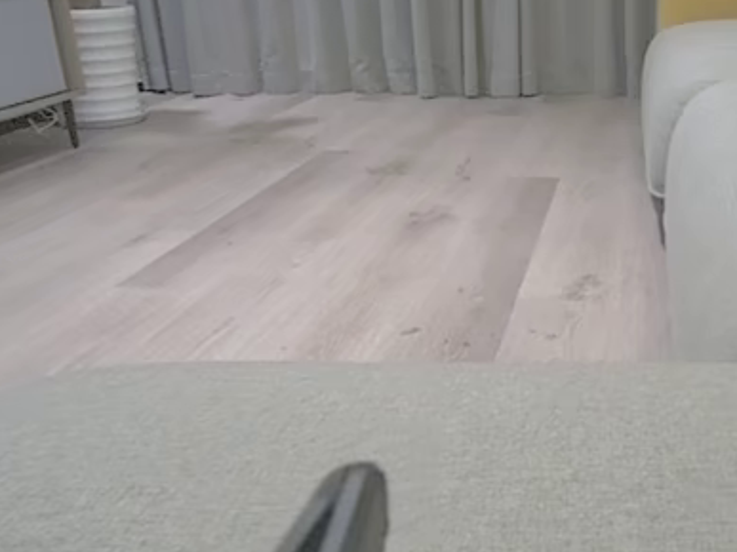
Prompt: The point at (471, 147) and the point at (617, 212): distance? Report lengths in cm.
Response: around 77.7cm

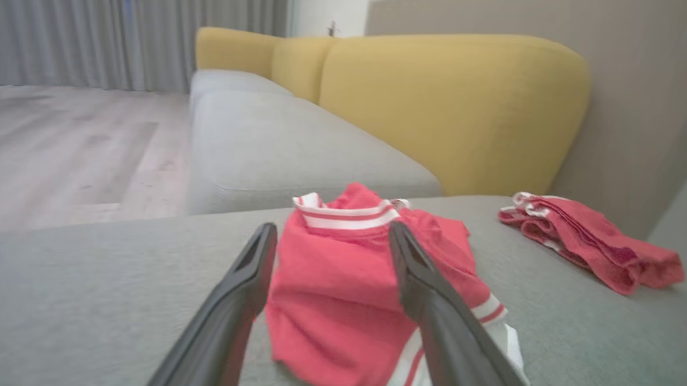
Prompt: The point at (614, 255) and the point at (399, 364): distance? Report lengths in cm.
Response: around 30.4cm

